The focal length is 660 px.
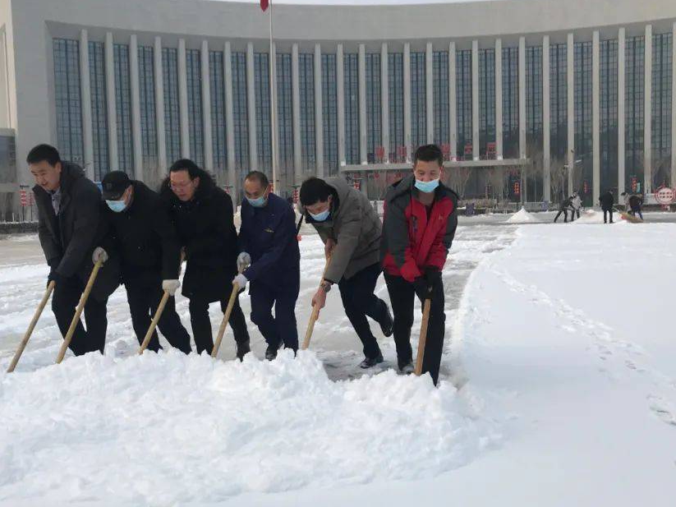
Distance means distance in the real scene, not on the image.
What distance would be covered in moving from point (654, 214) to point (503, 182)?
30590 mm

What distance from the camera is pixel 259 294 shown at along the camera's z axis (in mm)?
4973

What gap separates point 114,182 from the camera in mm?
4412

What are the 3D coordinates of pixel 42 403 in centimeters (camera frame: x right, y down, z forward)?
(-158, 81, 345)

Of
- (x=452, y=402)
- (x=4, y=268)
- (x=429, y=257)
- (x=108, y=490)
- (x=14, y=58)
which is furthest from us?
(x=14, y=58)

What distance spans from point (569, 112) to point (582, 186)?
7930 millimetres

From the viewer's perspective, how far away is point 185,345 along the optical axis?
16.0 feet

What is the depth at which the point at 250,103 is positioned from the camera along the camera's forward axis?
230ft

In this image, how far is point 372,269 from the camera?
505cm

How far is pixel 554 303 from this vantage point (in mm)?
7558

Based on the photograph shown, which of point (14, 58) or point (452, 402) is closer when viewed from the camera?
point (452, 402)

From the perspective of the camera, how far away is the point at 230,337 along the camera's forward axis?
623cm

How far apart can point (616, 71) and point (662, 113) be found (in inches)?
255

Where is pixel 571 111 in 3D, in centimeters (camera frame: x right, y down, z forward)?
(2481, -1514, 7254)

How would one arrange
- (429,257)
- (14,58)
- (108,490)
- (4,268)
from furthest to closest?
(14,58) > (4,268) > (429,257) > (108,490)

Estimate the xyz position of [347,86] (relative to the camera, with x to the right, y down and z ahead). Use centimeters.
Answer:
(95, -1824, 7296)

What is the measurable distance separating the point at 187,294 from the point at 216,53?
228 ft

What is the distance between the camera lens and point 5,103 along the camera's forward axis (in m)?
61.8

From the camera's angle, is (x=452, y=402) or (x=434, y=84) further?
(x=434, y=84)

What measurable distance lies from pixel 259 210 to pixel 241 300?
3608mm

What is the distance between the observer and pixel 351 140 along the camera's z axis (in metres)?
72.8

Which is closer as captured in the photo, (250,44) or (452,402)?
(452,402)

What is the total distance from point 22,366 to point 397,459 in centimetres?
341
